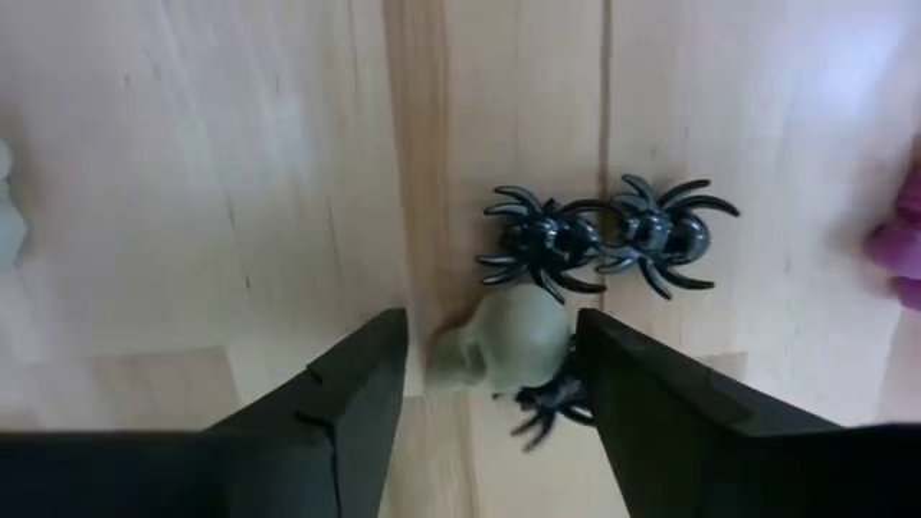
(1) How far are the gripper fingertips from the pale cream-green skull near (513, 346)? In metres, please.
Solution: 0.013
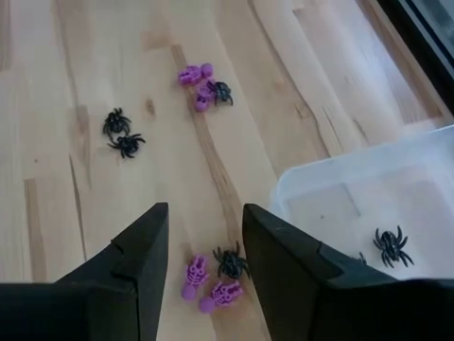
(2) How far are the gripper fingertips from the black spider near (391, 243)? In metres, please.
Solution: 0.211
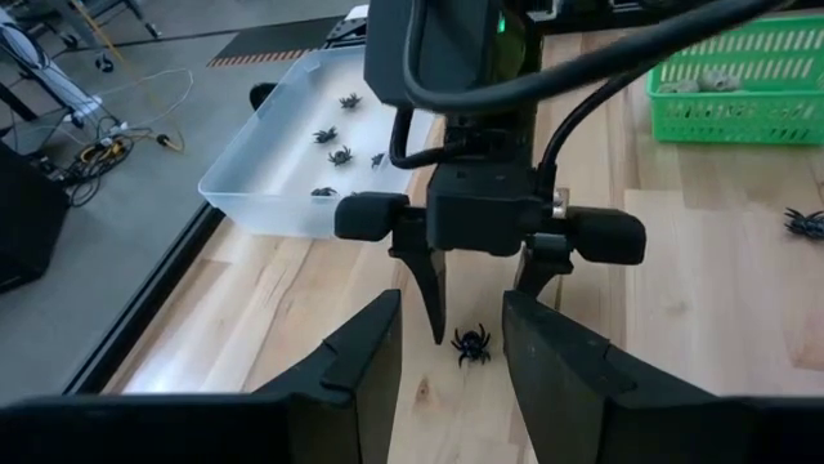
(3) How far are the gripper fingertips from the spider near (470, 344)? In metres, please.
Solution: 0.197
